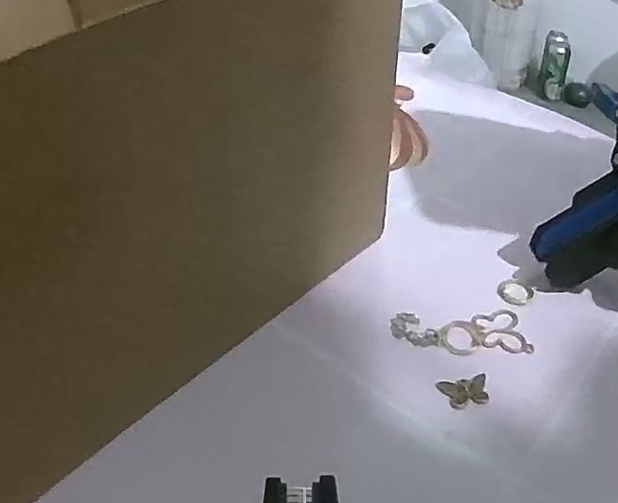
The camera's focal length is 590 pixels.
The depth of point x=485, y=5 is 142 cm.
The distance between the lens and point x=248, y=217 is 16 cm.
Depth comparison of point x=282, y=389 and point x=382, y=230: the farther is point x=382, y=230.
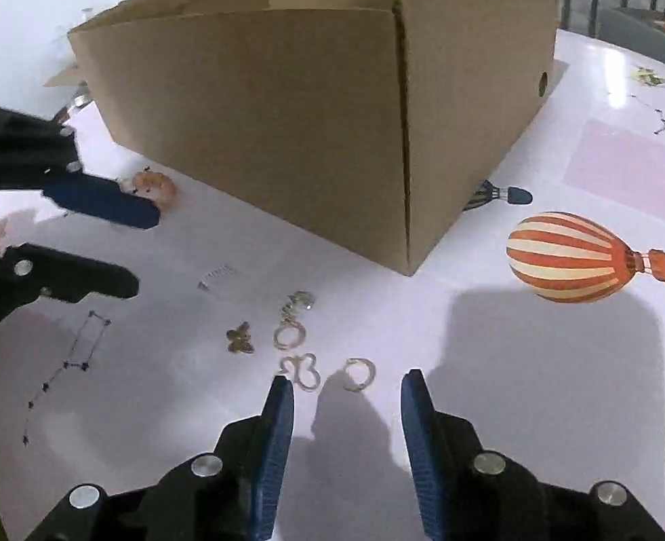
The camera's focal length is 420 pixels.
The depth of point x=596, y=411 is 13 cm.
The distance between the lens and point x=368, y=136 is 13 cm.
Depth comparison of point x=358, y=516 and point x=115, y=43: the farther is point x=115, y=43.
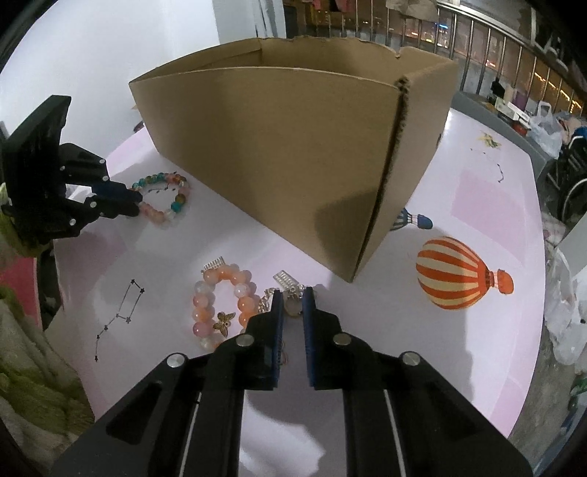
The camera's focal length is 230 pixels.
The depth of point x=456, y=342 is 10 cm.
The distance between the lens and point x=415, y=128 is 6 cm.
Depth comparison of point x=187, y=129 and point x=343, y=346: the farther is point x=187, y=129.
